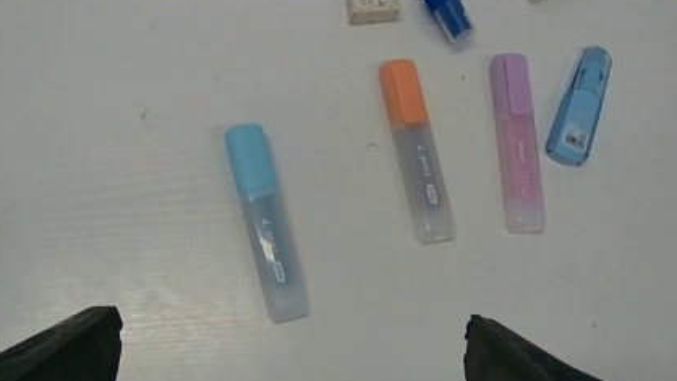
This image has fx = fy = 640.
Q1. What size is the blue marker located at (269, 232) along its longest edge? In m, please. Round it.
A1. Roughly 0.12 m

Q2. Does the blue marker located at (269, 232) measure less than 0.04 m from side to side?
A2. Yes

